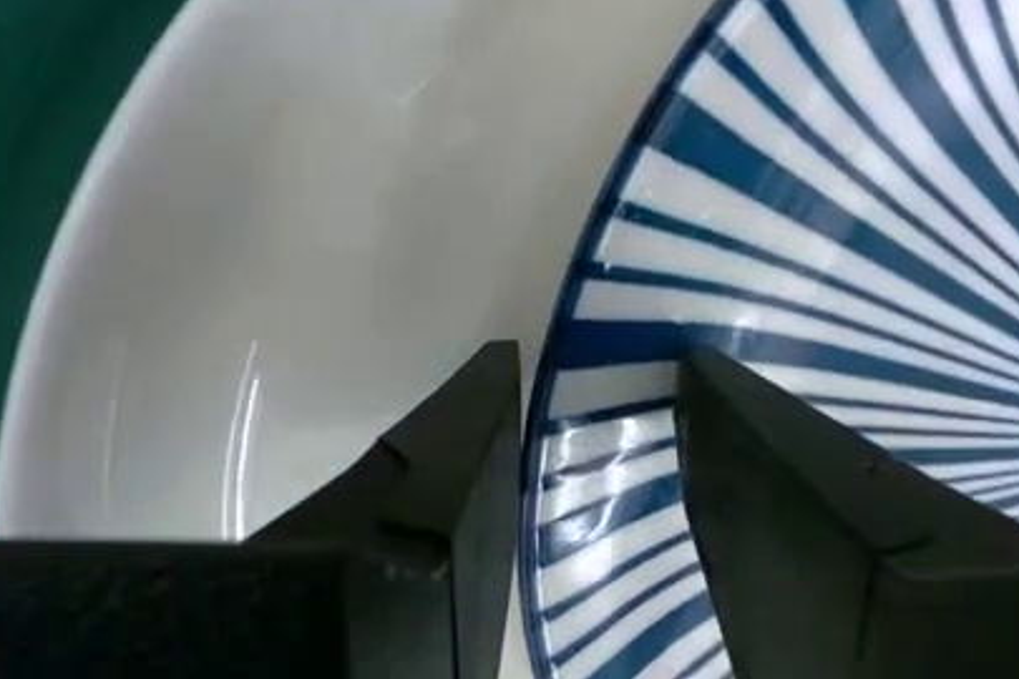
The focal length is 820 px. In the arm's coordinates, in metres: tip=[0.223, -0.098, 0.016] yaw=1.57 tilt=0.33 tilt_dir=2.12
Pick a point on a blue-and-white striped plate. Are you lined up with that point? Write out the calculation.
Blue-and-white striped plate: at (952, 189)
Going straight down, the gripper lands at: (573, 380)
Offset right in the image ~ 0.051 m
Offset up in the image ~ 0.025 m
Image right, in the arm's axes = (cos(yaw), sin(yaw)) = (cos(1.57), sin(1.57)) = (0.001, 1.000)
Image up, in the arm's axes = (-sin(yaw), cos(yaw)) = (-1.000, 0.001)
Move = offset right * image right + offset up * image up = 0.051 * (0.001, 1.000) + 0.025 * (-1.000, 0.001) = (-0.025, 0.051) m
Goal = tip + move = (0.223, -0.098) + (-0.025, 0.051) = (0.198, -0.047) m
Length of the move = sqrt((-0.025)**2 + 0.051**2) = 0.057 m
Lined up (within 0.02 m)? 0.057 >= 0.02, so no
